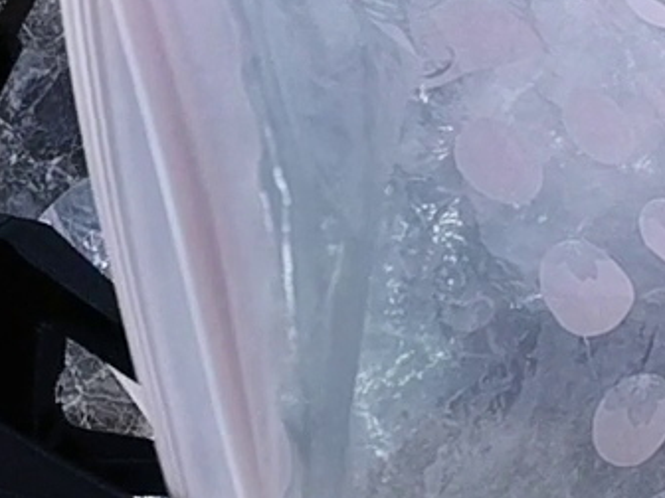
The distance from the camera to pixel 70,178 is sixteen inches.
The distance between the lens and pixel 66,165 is seventeen inches.
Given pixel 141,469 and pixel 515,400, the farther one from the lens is pixel 515,400.
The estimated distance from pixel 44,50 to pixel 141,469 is seventeen inches.
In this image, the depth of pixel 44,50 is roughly nineteen inches.
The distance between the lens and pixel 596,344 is eleven inches.
